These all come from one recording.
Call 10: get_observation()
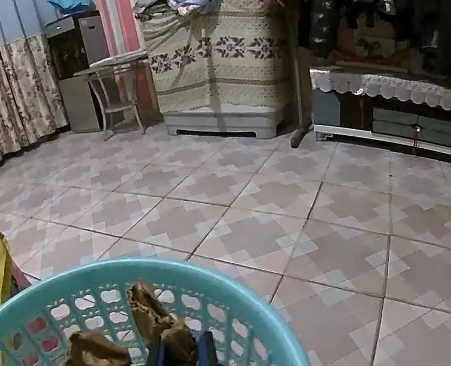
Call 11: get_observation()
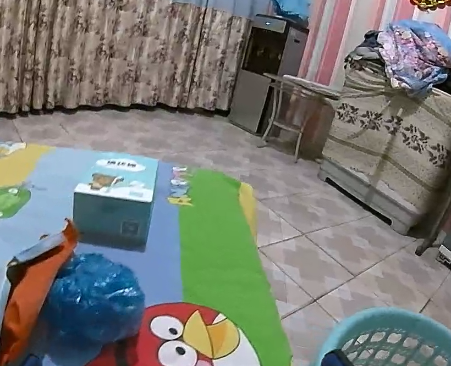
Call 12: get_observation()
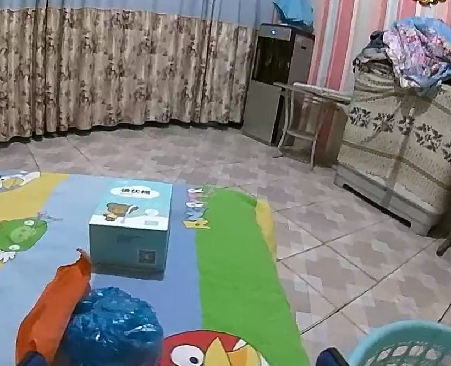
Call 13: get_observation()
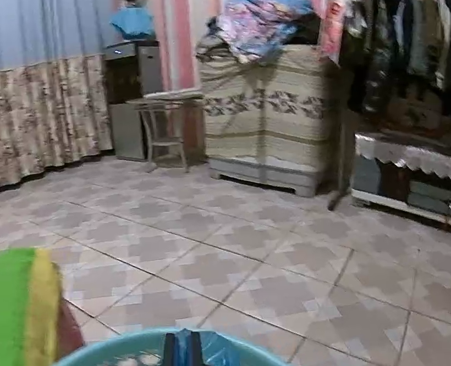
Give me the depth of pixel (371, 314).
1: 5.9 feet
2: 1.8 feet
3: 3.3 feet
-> 3
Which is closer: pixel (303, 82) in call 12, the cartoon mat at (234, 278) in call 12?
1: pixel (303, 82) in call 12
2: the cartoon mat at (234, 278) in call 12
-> 2
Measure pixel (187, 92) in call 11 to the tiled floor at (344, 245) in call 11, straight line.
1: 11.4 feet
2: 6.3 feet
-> 2
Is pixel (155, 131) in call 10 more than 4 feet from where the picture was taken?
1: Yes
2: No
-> 1
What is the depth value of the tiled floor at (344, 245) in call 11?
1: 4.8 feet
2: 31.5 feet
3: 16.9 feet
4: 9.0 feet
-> 1
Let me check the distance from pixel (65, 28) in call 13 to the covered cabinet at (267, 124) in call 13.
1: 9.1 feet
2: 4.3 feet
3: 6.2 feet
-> 3
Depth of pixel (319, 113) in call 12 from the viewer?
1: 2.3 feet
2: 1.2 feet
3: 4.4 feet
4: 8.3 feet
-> 4
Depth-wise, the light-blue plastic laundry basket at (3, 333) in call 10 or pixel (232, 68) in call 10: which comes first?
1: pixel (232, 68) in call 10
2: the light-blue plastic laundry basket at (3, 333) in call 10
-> 2
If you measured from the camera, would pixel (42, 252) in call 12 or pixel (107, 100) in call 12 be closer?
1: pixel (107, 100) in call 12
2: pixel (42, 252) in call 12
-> 2
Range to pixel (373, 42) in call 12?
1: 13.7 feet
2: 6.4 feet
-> 2
